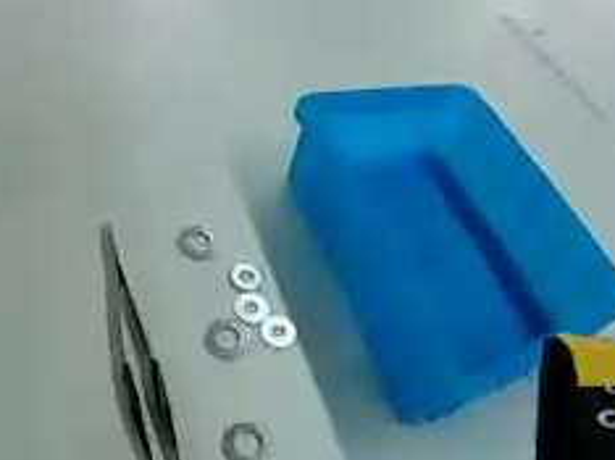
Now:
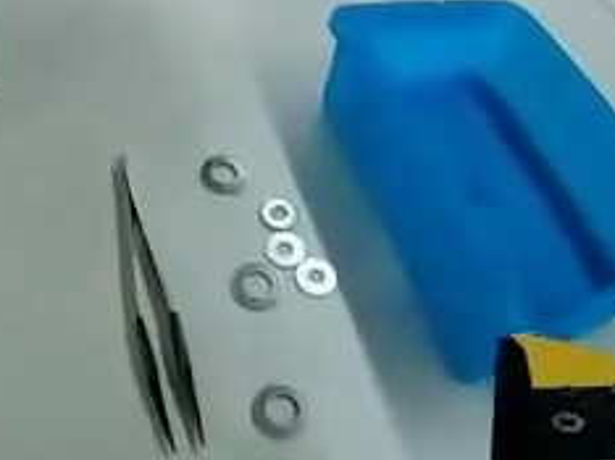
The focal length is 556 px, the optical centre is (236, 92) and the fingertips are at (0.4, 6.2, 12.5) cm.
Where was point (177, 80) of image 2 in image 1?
[156, 155]
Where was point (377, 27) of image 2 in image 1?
[339, 113]
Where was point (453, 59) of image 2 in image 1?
[409, 139]
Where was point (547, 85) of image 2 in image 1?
[495, 164]
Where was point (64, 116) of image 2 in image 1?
[54, 184]
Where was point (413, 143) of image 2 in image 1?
[368, 220]
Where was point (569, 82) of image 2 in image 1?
[515, 163]
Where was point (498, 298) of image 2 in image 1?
[441, 350]
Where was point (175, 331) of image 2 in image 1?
[155, 376]
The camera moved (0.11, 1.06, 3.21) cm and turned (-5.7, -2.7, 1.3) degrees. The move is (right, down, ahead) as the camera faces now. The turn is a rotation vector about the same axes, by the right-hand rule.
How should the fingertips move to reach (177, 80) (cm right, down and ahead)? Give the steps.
Same point in image 1: (156, 155)
Lens distortion: small
Corrected for the turn = (156, 155) rotated by (5.7, 2.7, -1.3) degrees = (184, 101)
Shift in y = 101 - 80 = 21 px
Pixels from centre = 101 - 92 = 9 px
Depth = (focal length * move down - pixels from centre * move ahead) / shift = (556 * 1.06 - 9 * 3.21) / 21 = (589.36 - 28.89) / 21 = 560.47 / 21 = 26.7 cm
Right of the camera = (x - centre x) * depth / focal length = (177 - 236) * 26.7 / 556 = -2.8 cm
Down from the camera = (y - centre y) * depth / focal length = (80 - 92) * 26.7 / 556 = -0.6 cm
From the fingertips = (right, down, depth) - fingertips = (-2.8, -0.6, 26.7) - (0.4, 6.2, 12.5) = (-3.2, -6.8, 14.2) cm
Would the fingertips close on that exact spot? no
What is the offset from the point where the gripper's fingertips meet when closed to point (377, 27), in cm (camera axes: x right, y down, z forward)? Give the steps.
Same point in image 1: (339, 113)
Lens distortion: small
Corrected for the turn = (339, 113) rotated by (5.7, 2.7, -1.3) degrees = (366, 55)
Shift in y = 55 - 27 = 28 px
Pixels from centre = 55 - 92 = -37 px
Depth = (focal length * move down - pixels from centre * move ahead) / shift = (556 * 1.06 - (-37) * 3.21) / 28 = (589.36 - (-118.77)) / 28 = 708.13 / 28 = 25.3 cm
Right of the camera ≈ 6.6 cm
Down from the camera ≈ -3.1 cm
From the fingertips = (right, down, depth) - fingertips = (6.6, -3.1, 25.3) - (0.4, 6.2, 12.5) = (6.2, -9.3, 12.8) cm
Would the fingertips close on that exact spot? no
